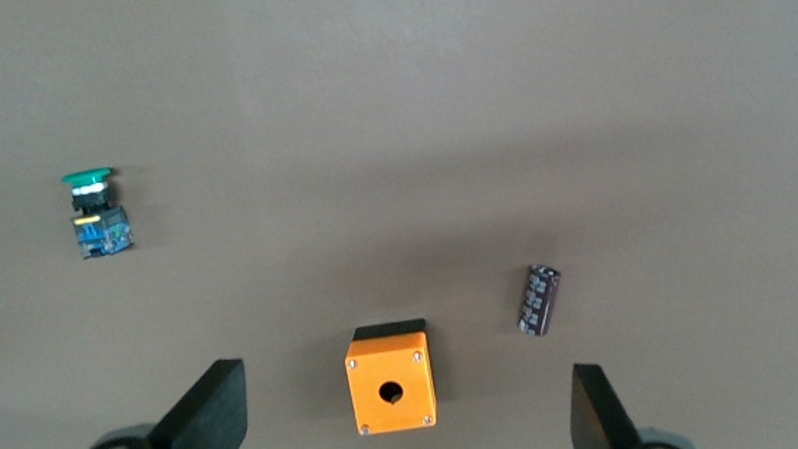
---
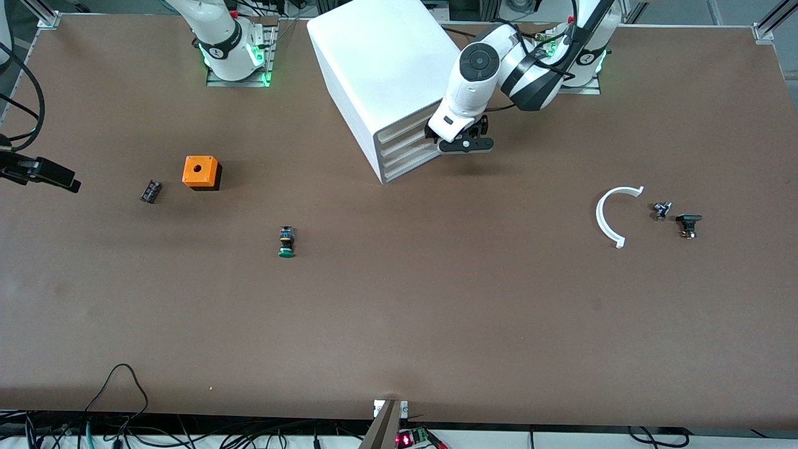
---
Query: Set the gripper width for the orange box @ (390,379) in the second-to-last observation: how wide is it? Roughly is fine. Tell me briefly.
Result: Just about 8 centimetres.
